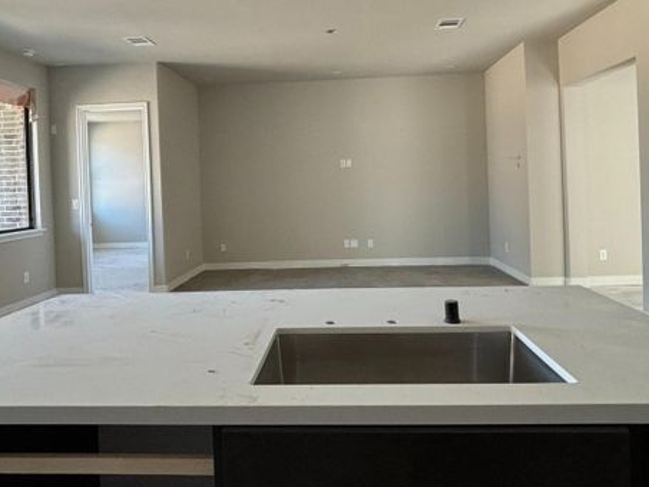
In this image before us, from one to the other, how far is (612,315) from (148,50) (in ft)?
17.0

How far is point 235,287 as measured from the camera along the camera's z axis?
6217mm

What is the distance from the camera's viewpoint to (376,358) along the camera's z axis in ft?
4.84

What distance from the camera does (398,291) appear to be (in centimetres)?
185

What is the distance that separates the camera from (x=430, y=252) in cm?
739

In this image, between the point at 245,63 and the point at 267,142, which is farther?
the point at 267,142

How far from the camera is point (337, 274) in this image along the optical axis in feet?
22.5

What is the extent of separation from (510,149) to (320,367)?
547cm

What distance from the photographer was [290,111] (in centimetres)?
727

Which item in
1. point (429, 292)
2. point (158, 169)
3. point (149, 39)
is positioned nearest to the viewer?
point (429, 292)

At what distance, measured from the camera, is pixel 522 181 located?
5.90 meters

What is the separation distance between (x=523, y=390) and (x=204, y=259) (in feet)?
22.7

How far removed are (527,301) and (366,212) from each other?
18.9 ft

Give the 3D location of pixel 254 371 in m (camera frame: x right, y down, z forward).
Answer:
(-0.15, 0.27, 1.13)

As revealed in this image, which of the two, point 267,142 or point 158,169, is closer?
point 158,169

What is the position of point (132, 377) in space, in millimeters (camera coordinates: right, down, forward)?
(-402, 275, 1090)

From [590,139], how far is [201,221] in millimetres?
5242

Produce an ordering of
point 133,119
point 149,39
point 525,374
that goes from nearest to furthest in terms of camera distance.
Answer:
1. point 525,374
2. point 149,39
3. point 133,119

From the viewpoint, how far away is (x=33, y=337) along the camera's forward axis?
1.41 meters

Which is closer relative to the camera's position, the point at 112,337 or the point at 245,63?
the point at 112,337

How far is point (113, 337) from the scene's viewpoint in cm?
139

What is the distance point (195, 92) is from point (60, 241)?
2767 mm

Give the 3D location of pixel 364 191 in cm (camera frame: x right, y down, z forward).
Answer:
(59, -79, 736)
